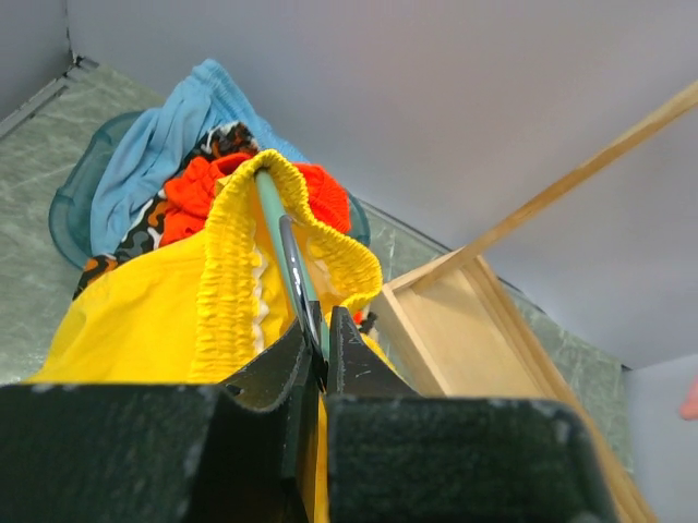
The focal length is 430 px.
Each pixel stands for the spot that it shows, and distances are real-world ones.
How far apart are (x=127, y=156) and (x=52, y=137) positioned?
0.129 meters

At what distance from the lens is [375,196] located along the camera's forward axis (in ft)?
2.413

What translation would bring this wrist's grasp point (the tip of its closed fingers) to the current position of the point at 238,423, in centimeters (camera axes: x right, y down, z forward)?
(-0.5, -0.2, -10.6)

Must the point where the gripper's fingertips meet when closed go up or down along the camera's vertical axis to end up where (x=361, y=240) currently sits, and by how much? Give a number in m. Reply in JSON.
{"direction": "up", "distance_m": 0.051}

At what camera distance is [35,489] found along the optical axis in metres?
0.029

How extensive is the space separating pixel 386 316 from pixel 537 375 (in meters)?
0.305

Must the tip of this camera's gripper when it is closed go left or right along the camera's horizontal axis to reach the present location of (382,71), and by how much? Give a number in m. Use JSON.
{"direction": "right", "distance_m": 0.051}

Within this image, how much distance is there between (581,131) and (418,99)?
215 millimetres

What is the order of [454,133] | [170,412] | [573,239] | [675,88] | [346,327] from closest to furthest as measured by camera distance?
[170,412] < [346,327] < [675,88] < [454,133] < [573,239]

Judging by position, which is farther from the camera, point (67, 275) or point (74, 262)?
point (67, 275)

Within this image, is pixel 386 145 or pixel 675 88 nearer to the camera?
pixel 675 88

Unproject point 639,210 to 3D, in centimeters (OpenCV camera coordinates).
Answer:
(43.2, -7.9, 62.4)

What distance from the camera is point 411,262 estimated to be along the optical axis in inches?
29.42

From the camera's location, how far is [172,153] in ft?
1.782

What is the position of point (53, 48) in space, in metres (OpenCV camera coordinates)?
(-0.418, -0.308, 0.601)

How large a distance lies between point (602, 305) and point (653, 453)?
11.40 inches

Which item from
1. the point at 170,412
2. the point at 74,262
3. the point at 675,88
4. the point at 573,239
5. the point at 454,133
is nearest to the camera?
the point at 170,412

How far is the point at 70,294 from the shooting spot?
481 millimetres

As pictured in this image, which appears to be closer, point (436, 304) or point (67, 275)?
point (67, 275)

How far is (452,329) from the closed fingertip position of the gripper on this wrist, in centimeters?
59.3

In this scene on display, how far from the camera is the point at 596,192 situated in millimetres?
621

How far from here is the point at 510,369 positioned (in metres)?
0.724

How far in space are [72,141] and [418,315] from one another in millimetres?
556

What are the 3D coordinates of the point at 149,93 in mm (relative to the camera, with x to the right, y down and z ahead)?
(-307, -266, 658)

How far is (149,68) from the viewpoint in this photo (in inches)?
24.99

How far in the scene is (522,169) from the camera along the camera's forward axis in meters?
0.617

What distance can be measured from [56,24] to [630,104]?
757 mm
